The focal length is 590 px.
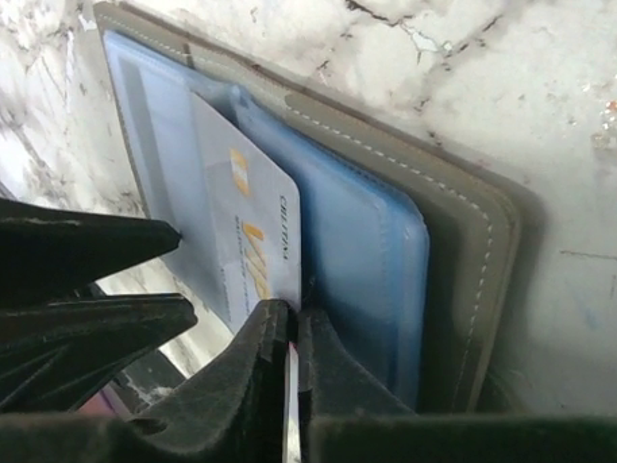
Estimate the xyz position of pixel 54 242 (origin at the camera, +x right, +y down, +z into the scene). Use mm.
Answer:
(-78, 3, 182)

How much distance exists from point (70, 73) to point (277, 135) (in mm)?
173

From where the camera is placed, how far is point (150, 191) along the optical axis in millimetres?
207

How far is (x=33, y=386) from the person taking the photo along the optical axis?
170mm

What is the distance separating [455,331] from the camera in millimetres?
108

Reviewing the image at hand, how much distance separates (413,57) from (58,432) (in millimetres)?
86

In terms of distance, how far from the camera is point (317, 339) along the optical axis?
111mm

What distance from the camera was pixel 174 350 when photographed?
300 millimetres

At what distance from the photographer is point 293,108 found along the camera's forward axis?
12.5cm

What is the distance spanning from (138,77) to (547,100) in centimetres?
12.4

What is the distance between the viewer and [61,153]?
33.1 cm

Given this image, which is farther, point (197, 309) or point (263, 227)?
point (197, 309)

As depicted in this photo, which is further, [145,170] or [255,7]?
[145,170]

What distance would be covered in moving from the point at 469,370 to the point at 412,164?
0.04m

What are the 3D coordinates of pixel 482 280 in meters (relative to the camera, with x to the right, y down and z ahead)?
(0.030, 0.008, 0.099)

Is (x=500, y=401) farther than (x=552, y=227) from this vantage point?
Yes

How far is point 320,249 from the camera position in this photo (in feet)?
0.41

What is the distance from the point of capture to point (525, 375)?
109 millimetres

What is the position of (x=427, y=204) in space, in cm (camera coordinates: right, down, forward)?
(2.1, -0.5, 10.3)

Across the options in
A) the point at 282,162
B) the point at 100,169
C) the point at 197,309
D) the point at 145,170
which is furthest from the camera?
the point at 100,169

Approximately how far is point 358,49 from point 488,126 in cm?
3.1

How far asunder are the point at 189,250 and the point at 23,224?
52mm

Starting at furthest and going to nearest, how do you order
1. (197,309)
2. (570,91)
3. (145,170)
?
(197,309), (145,170), (570,91)
